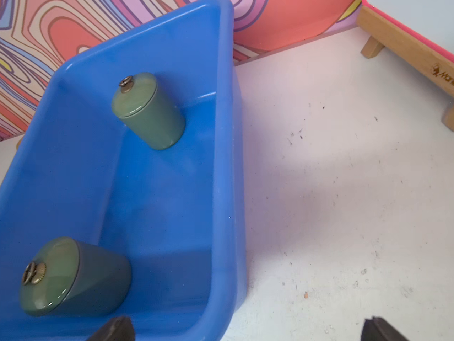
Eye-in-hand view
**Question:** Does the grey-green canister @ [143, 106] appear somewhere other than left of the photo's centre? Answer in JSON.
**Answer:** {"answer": "no"}

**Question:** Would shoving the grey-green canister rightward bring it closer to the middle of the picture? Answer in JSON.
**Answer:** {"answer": "yes"}

